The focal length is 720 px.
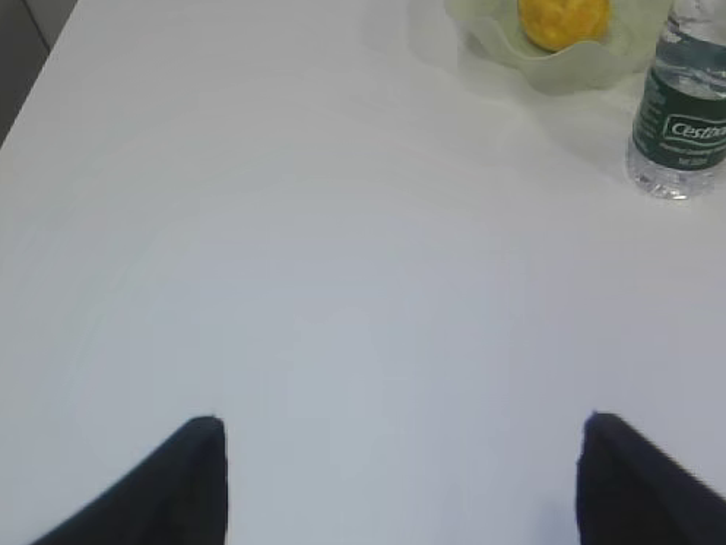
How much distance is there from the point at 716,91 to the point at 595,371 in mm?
169

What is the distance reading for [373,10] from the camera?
2.053 feet

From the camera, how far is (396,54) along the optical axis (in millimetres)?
584

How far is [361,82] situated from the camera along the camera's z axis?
56.3 cm

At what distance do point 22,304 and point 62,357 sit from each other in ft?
0.169

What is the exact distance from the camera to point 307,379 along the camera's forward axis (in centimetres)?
39.6

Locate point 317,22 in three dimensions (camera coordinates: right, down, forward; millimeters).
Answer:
(-38, -213, 620)

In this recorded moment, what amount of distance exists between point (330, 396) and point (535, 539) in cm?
12.6

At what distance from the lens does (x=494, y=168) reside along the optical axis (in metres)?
0.492

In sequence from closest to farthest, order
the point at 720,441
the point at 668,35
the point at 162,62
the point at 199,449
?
the point at 199,449 → the point at 720,441 → the point at 668,35 → the point at 162,62

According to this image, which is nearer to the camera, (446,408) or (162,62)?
(446,408)

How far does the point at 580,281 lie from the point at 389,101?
0.212 metres

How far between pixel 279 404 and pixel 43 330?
153 mm

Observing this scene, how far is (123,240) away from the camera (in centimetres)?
47.3

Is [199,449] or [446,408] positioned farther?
[446,408]

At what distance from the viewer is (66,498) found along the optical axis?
0.363 metres

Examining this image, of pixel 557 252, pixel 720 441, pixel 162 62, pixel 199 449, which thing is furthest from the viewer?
pixel 162 62

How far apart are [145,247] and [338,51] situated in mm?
238

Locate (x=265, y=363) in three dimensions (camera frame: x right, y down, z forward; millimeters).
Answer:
(-55, 51, 405)

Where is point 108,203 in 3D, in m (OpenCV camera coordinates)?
(-0.172, -0.046, 0.495)

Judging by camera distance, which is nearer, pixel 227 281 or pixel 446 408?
pixel 446 408

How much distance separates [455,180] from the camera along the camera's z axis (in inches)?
19.19

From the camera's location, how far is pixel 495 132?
20.32 inches
